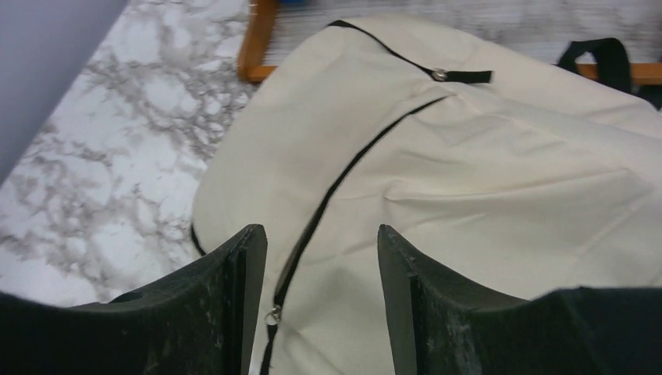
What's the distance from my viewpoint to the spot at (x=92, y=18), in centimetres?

Maybe 59.3 cm.

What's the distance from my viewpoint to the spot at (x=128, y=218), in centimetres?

44.0 cm, roughly.

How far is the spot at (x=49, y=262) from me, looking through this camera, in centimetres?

Depth: 45.3 cm.

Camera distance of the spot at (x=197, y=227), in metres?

0.338 m or so.

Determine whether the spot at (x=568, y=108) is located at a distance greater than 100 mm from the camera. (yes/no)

Yes

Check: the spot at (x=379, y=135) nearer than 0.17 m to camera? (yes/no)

No

